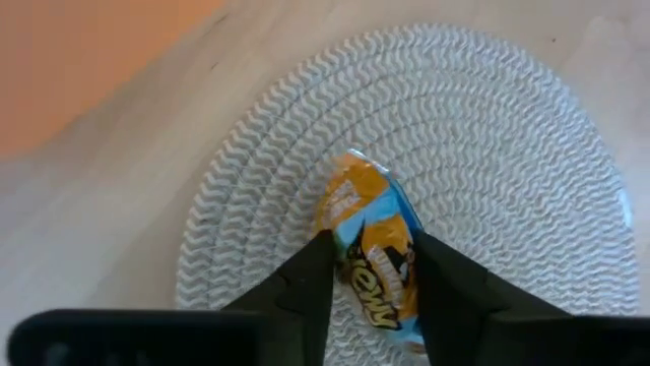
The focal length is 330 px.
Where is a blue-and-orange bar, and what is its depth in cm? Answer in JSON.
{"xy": [378, 244], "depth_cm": 9.2}
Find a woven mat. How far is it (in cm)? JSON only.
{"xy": [508, 153], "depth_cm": 14.3}
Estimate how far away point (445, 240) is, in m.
0.13
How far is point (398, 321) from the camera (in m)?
0.10
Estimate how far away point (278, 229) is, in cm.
11.7
